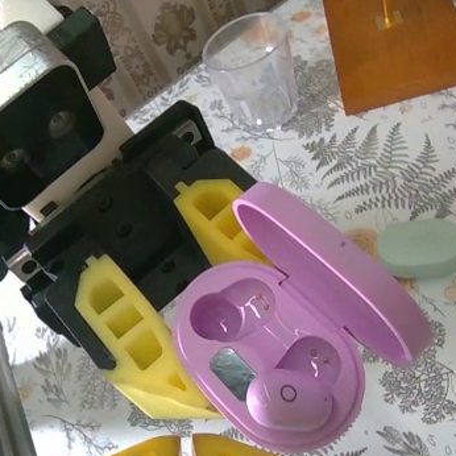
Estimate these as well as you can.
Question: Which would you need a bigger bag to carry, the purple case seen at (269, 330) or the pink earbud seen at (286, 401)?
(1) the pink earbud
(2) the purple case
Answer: (2)

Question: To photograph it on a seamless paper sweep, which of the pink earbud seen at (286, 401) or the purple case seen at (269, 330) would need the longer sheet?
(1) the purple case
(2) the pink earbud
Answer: (1)

